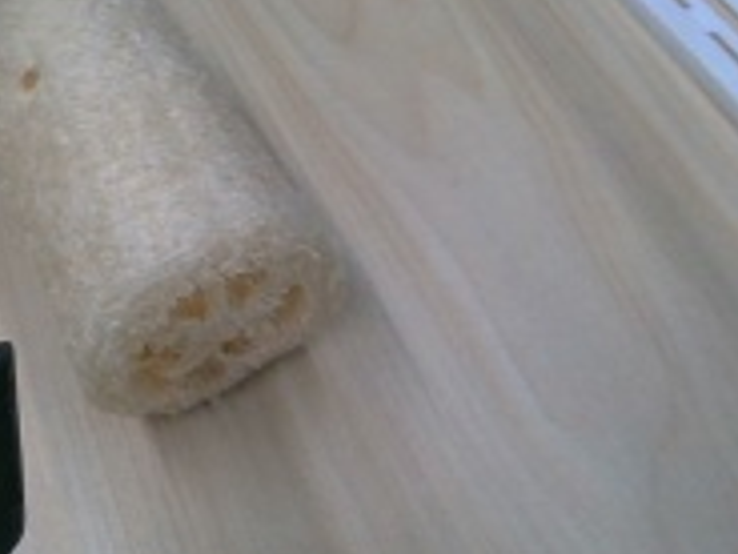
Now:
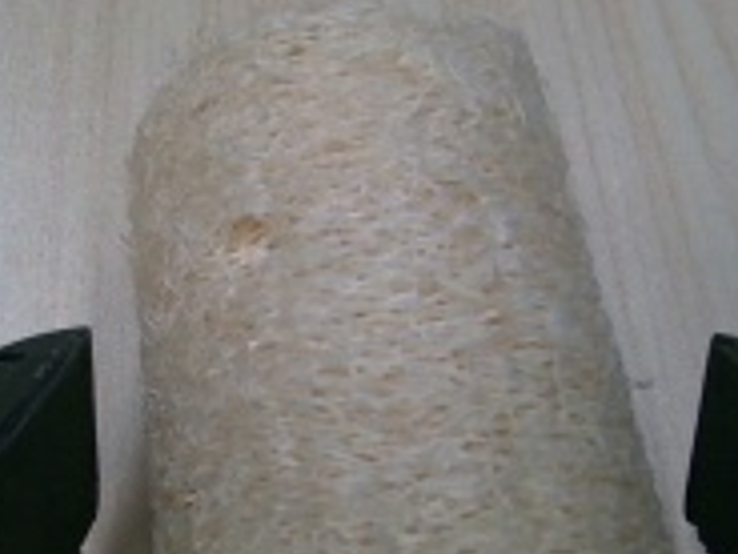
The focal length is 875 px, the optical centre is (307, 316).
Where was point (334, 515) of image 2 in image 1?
[90, 151]
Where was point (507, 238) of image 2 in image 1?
[142, 40]
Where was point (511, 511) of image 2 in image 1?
[163, 122]
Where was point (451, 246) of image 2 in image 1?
[116, 47]
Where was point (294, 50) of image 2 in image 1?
[29, 2]
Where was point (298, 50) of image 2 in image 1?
[31, 1]
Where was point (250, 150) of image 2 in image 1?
[21, 46]
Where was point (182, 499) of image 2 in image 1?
[30, 200]
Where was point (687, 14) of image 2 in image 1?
out of view
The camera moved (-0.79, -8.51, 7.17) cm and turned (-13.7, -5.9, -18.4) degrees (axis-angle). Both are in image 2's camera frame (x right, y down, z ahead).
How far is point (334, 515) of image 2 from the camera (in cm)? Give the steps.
Same point in image 1: (90, 151)
Lens distortion: small
Corrected for the turn = (90, 151) rotated by (13.7, 5.9, 18.4) degrees = (270, -124)
Shift in y = -124 - 515 = -639 px
Pixels from centre = -124 - 316 = -440 px
Depth = (focal length · move down - pixels from centre · move ahead) / shift = (875 · (-8.51) - (-440) · 7.17) / (-639) = (-7446.25 - (-3154.8)) / (-639) = -4291.45 / (-639) = 6.7 cm
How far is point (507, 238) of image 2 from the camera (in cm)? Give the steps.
Same point in image 1: (142, 40)
Lens distortion: small
Corrected for the turn = (142, 40) rotated by (13.7, 5.9, 18.4) degrees = (360, -236)
Shift in y = -236 - 238 = -474 px
Pixels from centre = -236 - 316 = -552 px
Depth = (focal length · move down - pixels from centre · move ahead) / shift = (875 · (-8.51) - (-552) · 7.17) / (-474) = (-7446.25 - (-3957.84)) / (-474) = -3488.41 / (-474) = 7.4 cm
